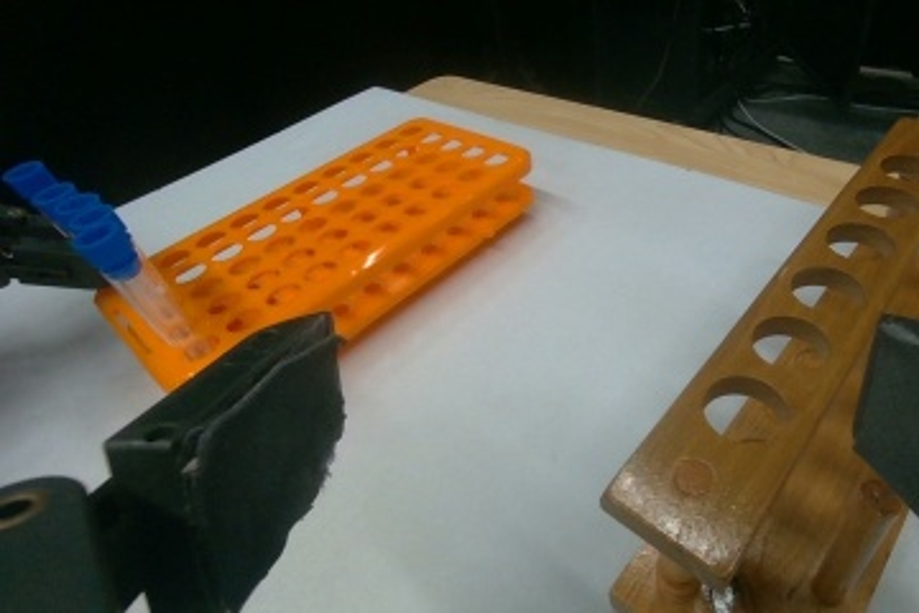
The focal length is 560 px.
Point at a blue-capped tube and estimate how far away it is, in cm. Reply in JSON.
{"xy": [103, 243], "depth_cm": 20.7}
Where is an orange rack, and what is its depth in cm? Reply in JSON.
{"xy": [340, 243], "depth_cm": 31.0}
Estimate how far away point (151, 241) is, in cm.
43.6
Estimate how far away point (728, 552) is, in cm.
12.6
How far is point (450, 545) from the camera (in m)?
0.22
